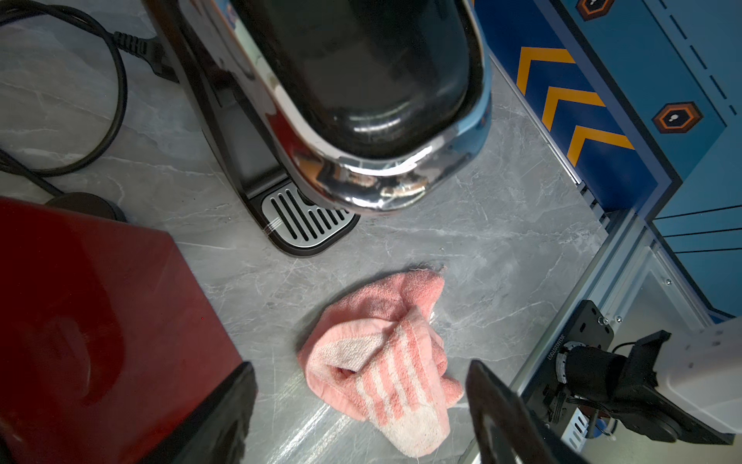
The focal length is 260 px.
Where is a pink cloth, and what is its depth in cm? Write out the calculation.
Location: (372, 356)
Edges: (307, 382), (445, 358)
Span in the image = √((445 - 307)² + (382 - 358)²) = 140 px
Real span ≈ 15.5 cm
Depth = focal length · real span / span in the image = 260 · 15.5 / 140 = 28.8 cm
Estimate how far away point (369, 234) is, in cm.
32.3
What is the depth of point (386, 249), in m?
0.327
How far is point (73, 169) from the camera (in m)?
0.246
